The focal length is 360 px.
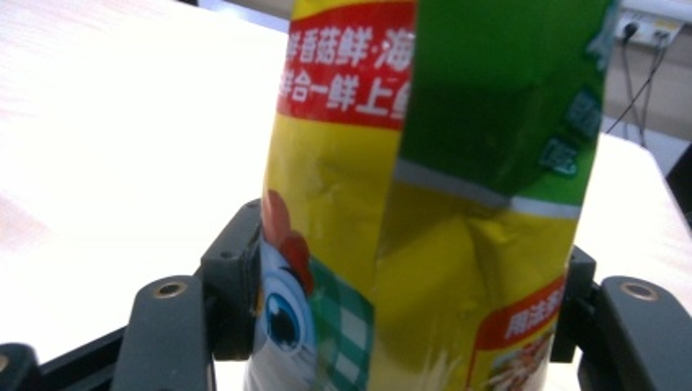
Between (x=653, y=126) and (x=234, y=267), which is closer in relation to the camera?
(x=234, y=267)

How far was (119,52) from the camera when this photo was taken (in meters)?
0.40

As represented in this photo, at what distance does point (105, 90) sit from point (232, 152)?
0.16m

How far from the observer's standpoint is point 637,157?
0.36 metres

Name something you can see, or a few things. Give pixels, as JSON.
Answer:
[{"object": "pouch", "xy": [425, 178]}]

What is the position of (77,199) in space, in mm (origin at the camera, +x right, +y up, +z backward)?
(-164, -3, -216)

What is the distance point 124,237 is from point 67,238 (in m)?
0.03

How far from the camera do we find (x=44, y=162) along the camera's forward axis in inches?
9.40

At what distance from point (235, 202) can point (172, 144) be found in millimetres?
88

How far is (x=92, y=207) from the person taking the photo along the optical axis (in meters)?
0.21

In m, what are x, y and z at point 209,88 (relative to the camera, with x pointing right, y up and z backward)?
(-0.137, 0.108, -0.356)

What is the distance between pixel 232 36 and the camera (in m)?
0.49

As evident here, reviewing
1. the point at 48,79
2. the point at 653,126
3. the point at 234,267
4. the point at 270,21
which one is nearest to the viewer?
the point at 234,267

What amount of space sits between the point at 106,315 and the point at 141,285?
0.02 meters

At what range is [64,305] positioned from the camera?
16.3cm

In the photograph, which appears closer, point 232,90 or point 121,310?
point 121,310

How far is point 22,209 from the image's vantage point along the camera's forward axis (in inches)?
8.06

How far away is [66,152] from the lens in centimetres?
24.9
